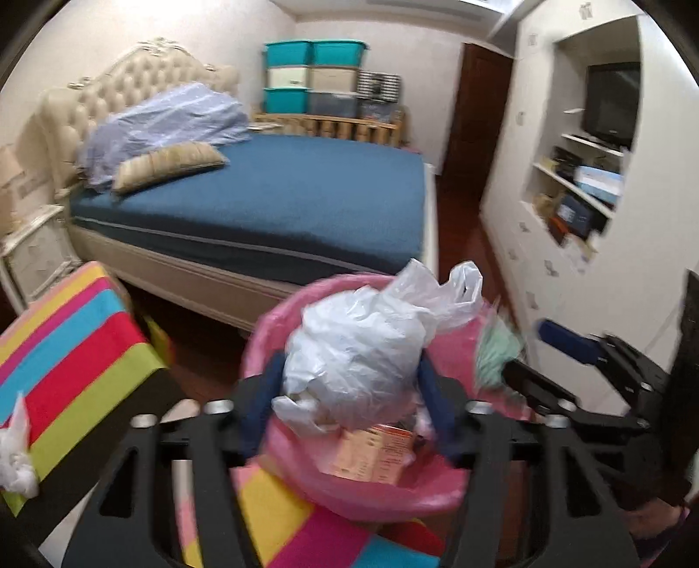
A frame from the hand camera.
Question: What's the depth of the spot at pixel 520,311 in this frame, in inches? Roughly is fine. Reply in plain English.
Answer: The spot at pixel 520,311 has a depth from the camera of 52 in.

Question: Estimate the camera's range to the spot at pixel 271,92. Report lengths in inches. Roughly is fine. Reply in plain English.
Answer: The distance between the lens and the spot at pixel 271,92 is 99 in.

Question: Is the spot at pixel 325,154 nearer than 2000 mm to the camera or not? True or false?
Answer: True

